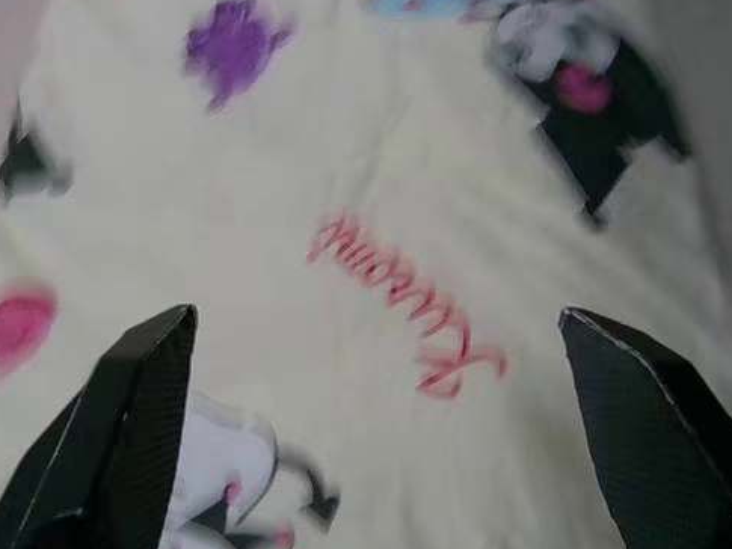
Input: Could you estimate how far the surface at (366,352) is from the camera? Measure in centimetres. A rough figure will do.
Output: About 27 cm.
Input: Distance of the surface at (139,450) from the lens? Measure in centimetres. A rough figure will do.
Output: About 8 cm.
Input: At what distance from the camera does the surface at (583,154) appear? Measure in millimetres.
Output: About 282 mm.
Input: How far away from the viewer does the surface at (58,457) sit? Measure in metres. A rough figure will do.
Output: About 0.07 m.
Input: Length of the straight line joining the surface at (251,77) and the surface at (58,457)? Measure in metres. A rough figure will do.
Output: About 0.34 m.
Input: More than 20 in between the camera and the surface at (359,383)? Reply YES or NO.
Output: NO.
